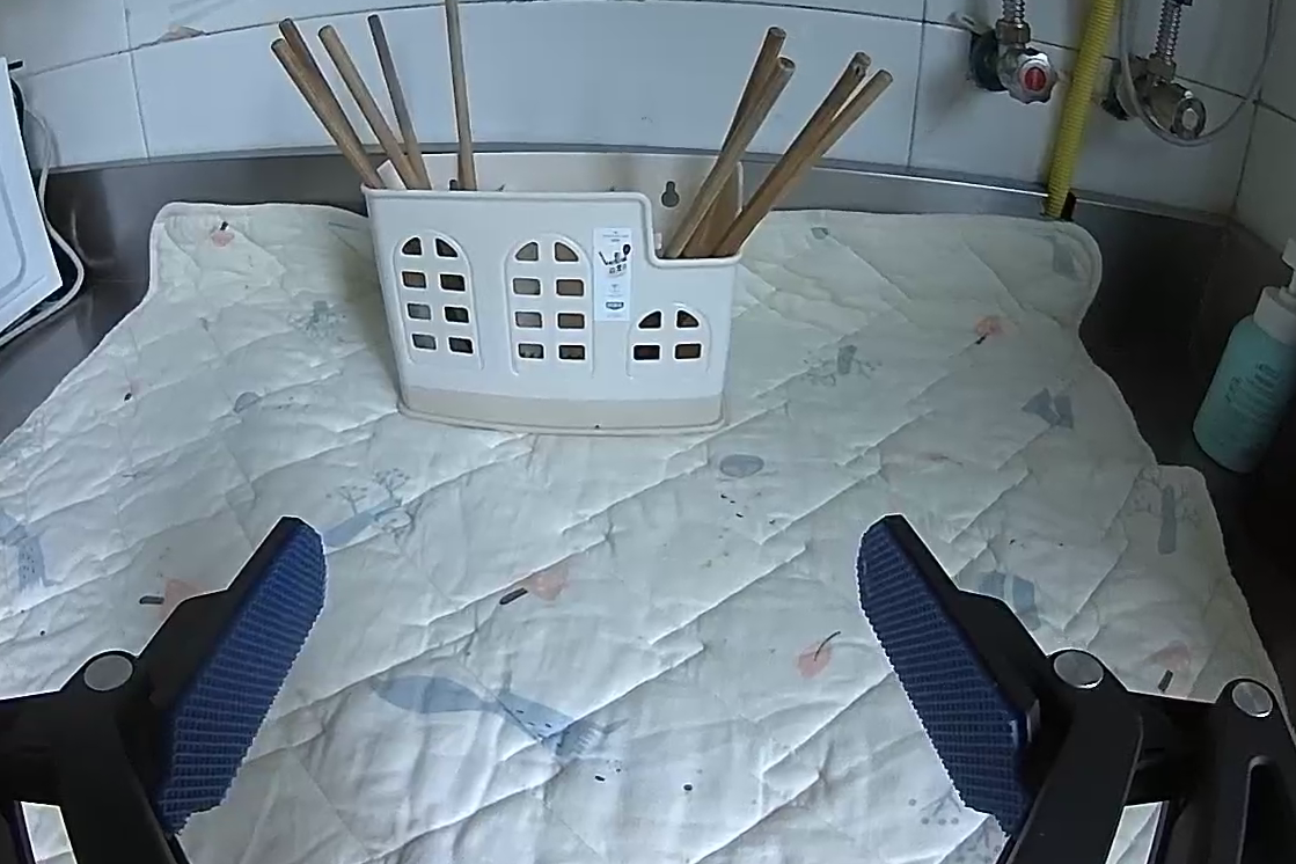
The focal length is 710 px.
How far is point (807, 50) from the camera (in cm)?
44.8
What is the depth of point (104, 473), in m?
0.359
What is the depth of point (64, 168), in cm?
58.9
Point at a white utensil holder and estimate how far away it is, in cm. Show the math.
Position in the image: (520, 323)
Edges: (382, 292), (733, 292)
Size in the image = 733 - 382 = 351 px
Actual size ≈ 18.8 cm
Distance = focal length × actual size / size in the image = 710 × 18.8 / 351 = 38.0 cm
